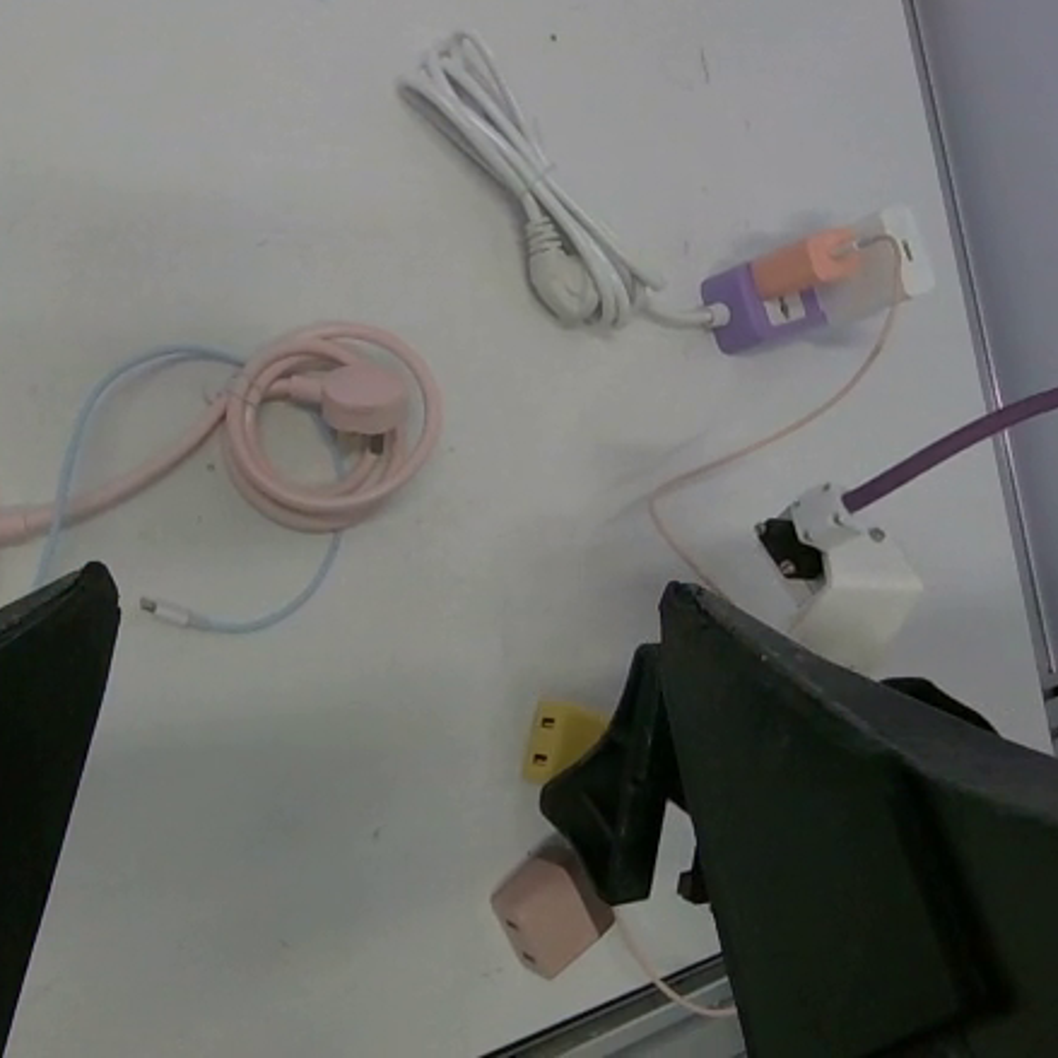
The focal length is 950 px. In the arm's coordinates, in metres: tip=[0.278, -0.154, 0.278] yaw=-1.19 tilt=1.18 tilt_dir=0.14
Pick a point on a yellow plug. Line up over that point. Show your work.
Yellow plug: at (567, 731)
Going straight down, the gripper lands at: (77, 659)
Error right in the picture ≈ 0.225 m
Error up in the picture ≈ -0.027 m
Picture right, in the arm's axes = (cos(yaw), sin(yaw)) = (cos(-1.19), sin(-1.19)) = (0.372, -0.928)
Picture up, in the arm's axes = (-sin(yaw), cos(yaw)) = (0.928, 0.372)
Move = error right × picture right + error up × picture up = 0.225 × (0.372, -0.928) + (-0.027) × (0.928, 0.372) = (0.059, -0.219) m
Target = tip + move = (0.278, -0.154) + (0.059, -0.219) = (0.337, -0.373) m
Length of the move = √(0.059² + (-0.219)²) = 0.227 m
Already lined up (within 0.02 m)? 0.227 ≥ 0.02, so no
